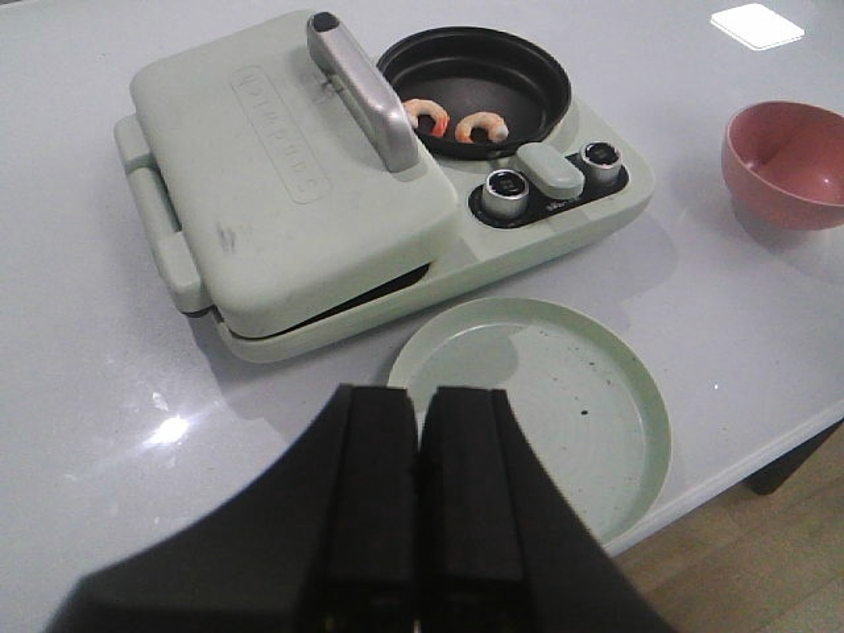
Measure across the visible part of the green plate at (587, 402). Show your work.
Actual size ~ 18.2 cm
Edges: (432, 319), (664, 476)
Size in pixels = sqrt((664 - 432)**2 + (476 - 319)**2) = 280 px
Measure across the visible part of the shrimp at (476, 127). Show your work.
Actual size ~ 4.1 cm
Edges: (456, 127), (507, 127)
Size in pixels = 507 - 456 = 51 px
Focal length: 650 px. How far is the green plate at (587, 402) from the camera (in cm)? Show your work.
Distance from the camera = focal length * actual size / size in pixels = 650 * 18.2 / 280 = 42.2 cm
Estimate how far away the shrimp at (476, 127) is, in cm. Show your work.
Distance from the camera = focal length * actual size / size in pixels = 650 * 4.1 / 51 = 52.3 cm
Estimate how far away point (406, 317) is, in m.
0.487
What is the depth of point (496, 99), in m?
0.577
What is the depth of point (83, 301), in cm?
48.5
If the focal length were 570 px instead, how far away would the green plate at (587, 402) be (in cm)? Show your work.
Distance from the camera = focal length * actual size / size in pixels = 570 * 18.2 / 280 = 37.0 cm
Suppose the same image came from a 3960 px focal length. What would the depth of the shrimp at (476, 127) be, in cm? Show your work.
Distance from the camera = focal length * actual size / size in pixels = 3960 * 4.1 / 51 = 318.4 cm
